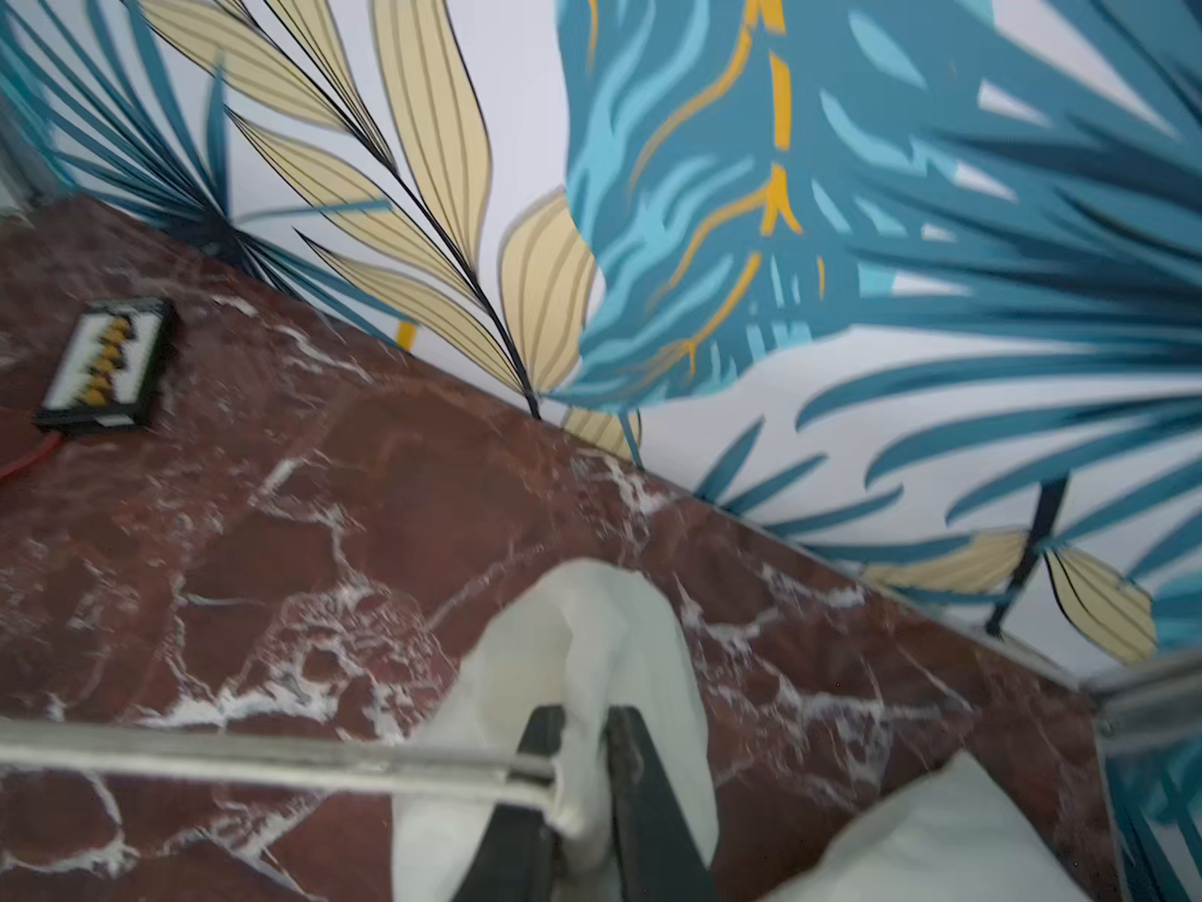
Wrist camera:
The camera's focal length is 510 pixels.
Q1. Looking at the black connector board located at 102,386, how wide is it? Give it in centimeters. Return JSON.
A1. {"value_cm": 7.8}

